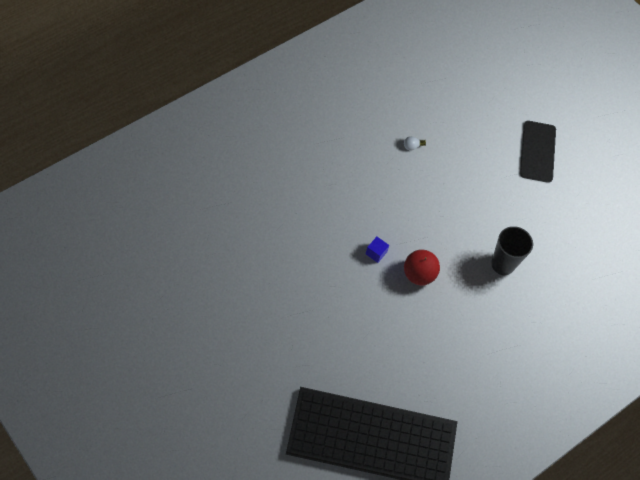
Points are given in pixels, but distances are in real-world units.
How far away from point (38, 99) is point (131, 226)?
3.419 ft

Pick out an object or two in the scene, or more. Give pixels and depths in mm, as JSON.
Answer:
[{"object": "phone", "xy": [538, 151], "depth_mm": 2275}, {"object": "keyboard", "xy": [371, 437], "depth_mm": 1937}]

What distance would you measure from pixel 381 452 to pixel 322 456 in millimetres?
108

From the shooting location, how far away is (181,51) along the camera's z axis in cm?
311.1

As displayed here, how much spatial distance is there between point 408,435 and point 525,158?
2.236 feet

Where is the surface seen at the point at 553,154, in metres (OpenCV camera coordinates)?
(0.503, -0.184, 2.275)

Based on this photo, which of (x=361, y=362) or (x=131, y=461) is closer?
(x=131, y=461)

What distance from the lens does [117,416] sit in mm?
1927

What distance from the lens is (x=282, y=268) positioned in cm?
209.7

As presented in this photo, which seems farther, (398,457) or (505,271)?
(505,271)

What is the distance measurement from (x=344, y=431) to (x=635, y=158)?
2.980 feet

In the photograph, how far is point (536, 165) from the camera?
225.8 cm

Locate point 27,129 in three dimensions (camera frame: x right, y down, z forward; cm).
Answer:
(-81.4, -30.8, 293.8)

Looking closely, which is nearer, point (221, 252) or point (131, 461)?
point (131, 461)

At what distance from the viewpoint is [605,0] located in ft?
8.210

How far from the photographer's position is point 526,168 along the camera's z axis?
225.2 cm

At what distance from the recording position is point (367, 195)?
2193 mm

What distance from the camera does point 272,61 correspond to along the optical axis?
7.638 ft
